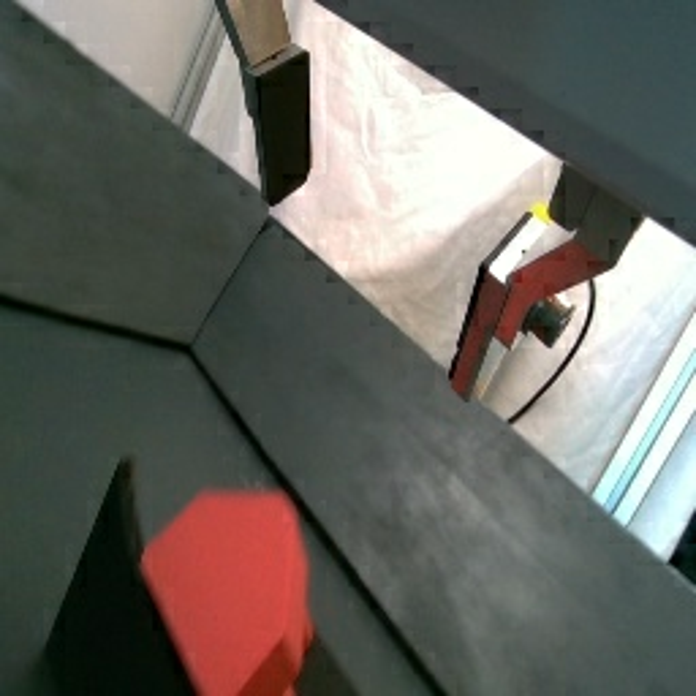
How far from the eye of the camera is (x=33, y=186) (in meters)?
0.37

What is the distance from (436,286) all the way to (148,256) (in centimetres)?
36.1

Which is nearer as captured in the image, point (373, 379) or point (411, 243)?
point (373, 379)

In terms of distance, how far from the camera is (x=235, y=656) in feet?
0.44

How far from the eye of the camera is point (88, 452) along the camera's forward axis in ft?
0.93

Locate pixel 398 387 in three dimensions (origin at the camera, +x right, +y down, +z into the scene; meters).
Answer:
(0.064, 0.030, 0.465)

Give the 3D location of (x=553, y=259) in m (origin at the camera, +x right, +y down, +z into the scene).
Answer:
(0.048, -0.016, 0.096)

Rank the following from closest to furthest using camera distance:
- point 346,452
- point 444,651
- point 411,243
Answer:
point 444,651 → point 346,452 → point 411,243

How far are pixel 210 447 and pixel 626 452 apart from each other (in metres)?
0.42

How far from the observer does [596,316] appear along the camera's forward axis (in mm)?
503

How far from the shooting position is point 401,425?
0.44m

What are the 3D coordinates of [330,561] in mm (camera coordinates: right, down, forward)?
(-8, 135, 364)

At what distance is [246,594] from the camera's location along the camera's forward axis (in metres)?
0.14

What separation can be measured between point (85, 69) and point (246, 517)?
1.407 feet

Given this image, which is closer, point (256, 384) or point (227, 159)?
point (256, 384)

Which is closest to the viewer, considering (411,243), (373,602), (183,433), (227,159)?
(373,602)

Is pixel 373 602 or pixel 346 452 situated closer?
pixel 373 602

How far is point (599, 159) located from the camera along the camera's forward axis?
2.56 inches

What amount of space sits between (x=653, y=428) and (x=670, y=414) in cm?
1.8

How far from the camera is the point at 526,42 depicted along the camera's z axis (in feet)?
0.22

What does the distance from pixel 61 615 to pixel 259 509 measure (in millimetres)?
100

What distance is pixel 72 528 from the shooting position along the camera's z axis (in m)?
0.23

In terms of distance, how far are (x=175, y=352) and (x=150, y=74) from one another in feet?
1.98
